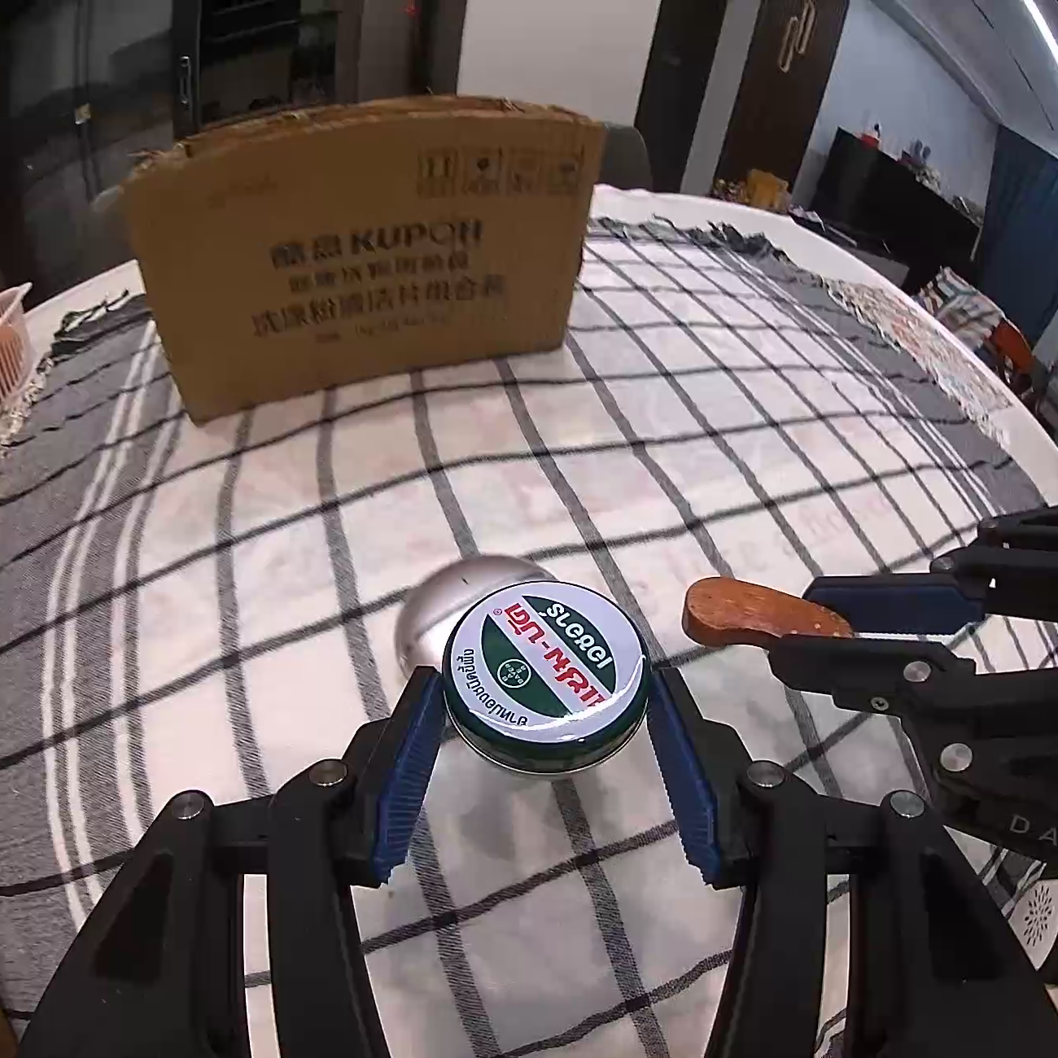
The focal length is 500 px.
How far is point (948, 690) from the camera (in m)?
0.080
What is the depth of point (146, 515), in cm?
19.0
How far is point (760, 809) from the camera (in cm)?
6.8
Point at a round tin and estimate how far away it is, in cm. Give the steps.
Location: (544, 666)
Endpoints: (444, 667), (648, 689)
Size in the image = sqrt((648 - 444)^2 + (689 - 667)^2) = 205 px
Actual size: about 4.5 cm
Distance = focal length * actual size / size in the image = 500 * 4.5 / 205 = 11.0 cm
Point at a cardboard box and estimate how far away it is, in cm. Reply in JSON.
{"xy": [322, 247], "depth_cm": 18.1}
